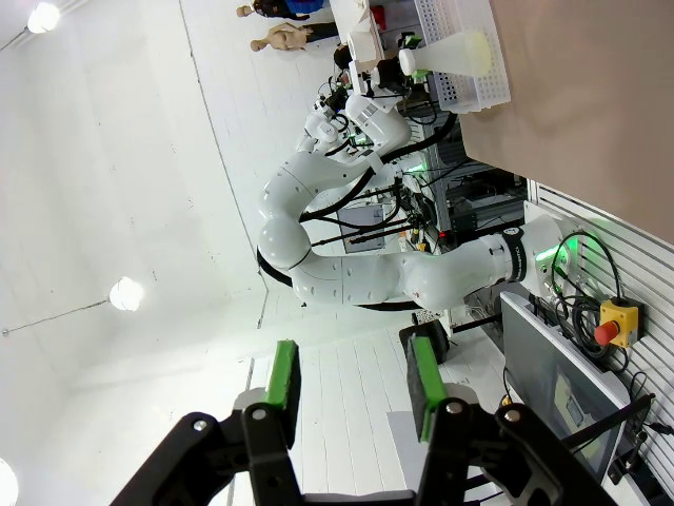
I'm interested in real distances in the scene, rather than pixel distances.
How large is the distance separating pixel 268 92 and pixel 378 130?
4.29m

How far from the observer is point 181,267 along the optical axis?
16.549ft

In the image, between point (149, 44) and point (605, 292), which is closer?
point (605, 292)

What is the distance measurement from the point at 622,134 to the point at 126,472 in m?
3.45

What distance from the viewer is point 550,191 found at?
2.611 feet

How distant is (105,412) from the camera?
3.16m

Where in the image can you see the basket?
[475,91]

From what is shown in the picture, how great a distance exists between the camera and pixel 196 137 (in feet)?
15.14

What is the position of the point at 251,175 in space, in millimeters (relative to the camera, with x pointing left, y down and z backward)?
(1154, -1076, -4857)

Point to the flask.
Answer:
[455, 50]

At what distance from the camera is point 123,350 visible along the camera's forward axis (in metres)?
4.33

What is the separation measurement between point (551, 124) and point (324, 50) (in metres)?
4.78

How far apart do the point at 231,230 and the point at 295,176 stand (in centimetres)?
438.3

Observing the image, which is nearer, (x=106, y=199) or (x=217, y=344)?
(x=217, y=344)

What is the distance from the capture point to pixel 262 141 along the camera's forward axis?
4763mm

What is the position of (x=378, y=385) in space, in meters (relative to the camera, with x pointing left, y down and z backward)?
(-0.321, 1.029, -2.937)

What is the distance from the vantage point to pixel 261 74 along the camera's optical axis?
4515mm

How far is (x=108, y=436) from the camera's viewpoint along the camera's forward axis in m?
2.82

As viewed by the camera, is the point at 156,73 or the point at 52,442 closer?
the point at 52,442
